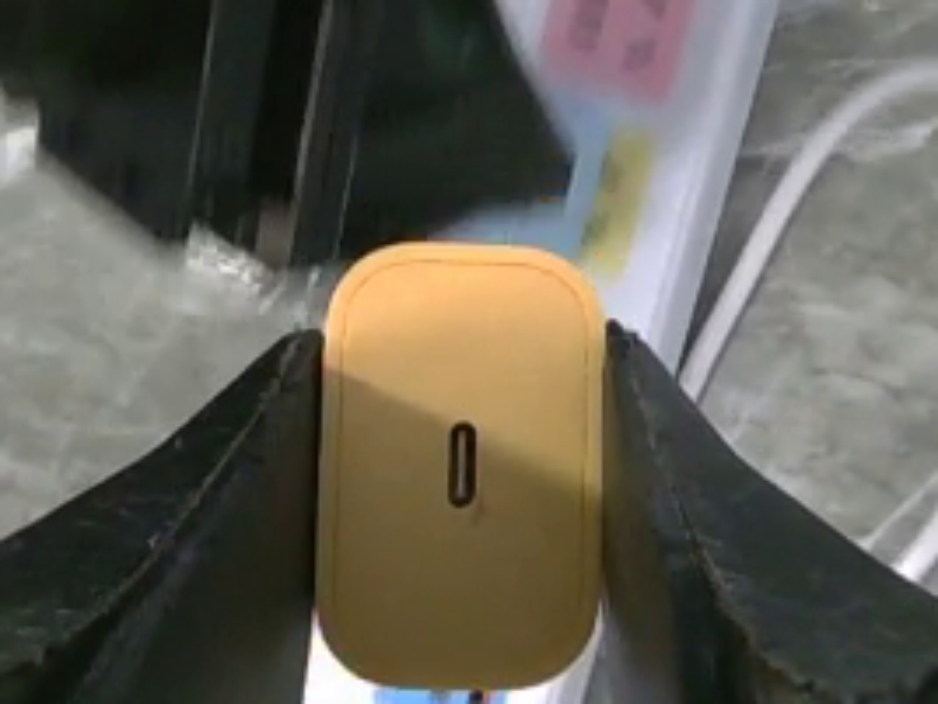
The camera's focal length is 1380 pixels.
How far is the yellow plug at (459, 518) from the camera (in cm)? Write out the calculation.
Actual size ~ 4.2 cm
Edges: (456, 689), (466, 248)
Size in pixels = sqrt((466 - 456)**2 + (689 - 248)**2) = 441 px
Distance = focal length * actual size / size in pixels = 1380 * 4.2 / 441 = 13.1 cm
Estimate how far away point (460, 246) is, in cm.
13.8
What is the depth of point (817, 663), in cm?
6.6
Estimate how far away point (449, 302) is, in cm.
13.5
